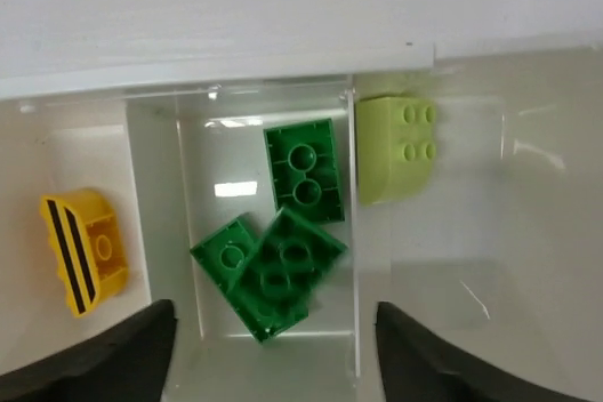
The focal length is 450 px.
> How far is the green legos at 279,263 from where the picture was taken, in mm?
215 mm
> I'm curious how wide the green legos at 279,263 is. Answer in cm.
3.5 cm
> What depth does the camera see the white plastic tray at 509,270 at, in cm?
23.5 cm
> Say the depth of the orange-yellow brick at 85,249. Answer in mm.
218 mm
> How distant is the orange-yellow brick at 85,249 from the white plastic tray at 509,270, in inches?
8.5 in
